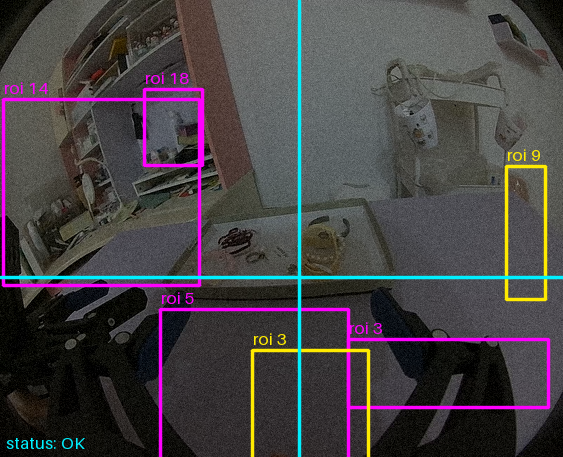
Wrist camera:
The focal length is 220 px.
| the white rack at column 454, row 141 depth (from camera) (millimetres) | 597 |
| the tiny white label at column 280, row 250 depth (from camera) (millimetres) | 321 |
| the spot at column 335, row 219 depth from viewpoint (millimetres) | 358 |
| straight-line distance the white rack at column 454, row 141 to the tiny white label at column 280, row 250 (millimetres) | 828 |
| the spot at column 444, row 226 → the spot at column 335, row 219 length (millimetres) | 190 |
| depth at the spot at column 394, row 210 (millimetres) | 347 |
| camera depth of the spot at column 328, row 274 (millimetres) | 235 |
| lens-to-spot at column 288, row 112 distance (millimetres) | 736 |
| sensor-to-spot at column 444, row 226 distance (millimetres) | 275 |
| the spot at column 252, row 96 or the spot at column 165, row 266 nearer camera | spot at column 165, row 266 |
